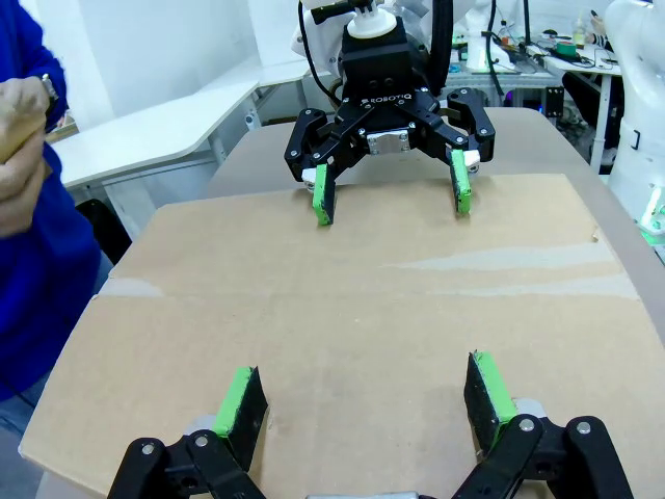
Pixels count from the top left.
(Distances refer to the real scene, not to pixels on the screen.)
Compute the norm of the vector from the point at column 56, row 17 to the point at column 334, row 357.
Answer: Around 177.6 cm.
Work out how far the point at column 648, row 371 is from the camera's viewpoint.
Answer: Around 12.5 cm.
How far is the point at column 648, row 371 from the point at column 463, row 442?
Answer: Around 10.0 cm.
